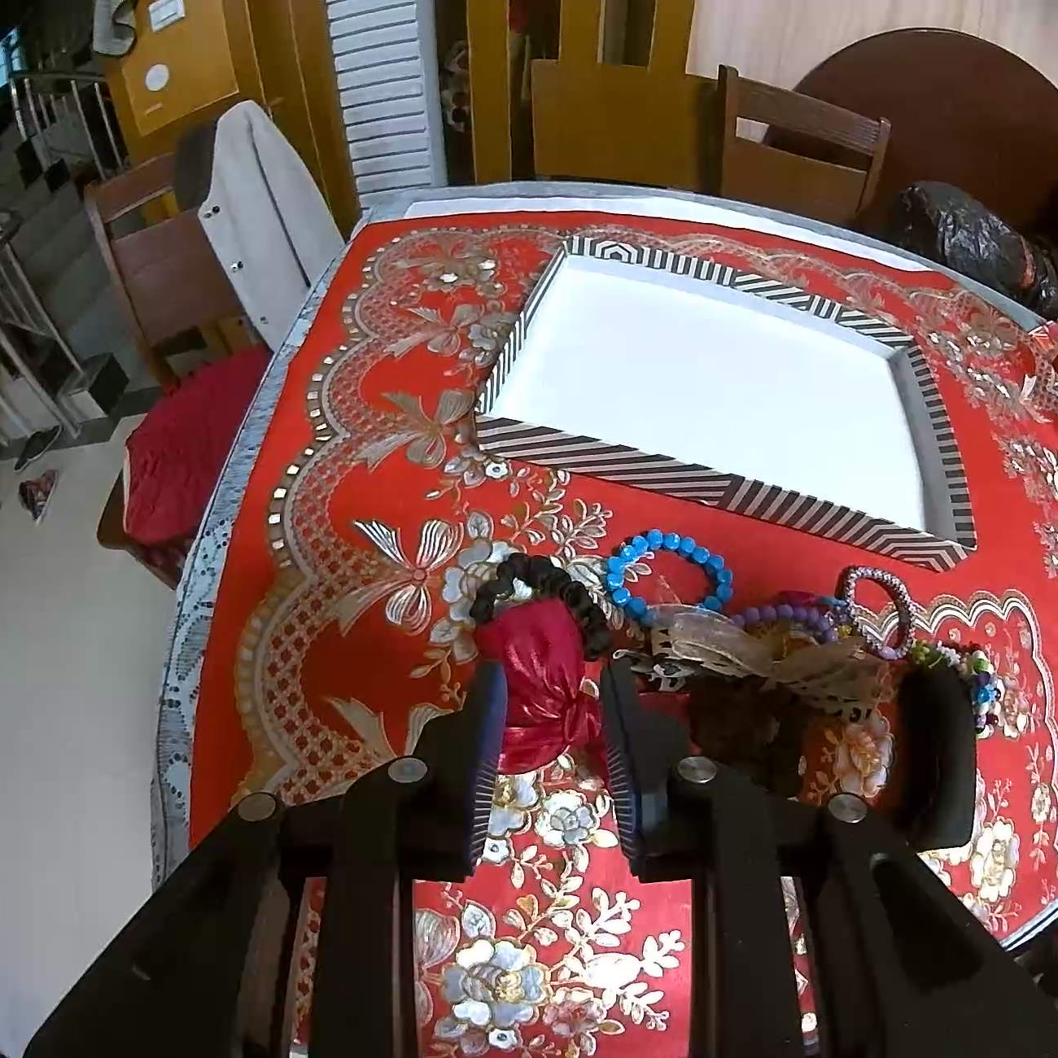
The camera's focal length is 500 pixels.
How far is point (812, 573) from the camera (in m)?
0.271
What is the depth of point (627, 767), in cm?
8.4
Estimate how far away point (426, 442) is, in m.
0.306
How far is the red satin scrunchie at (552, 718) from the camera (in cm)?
23.0
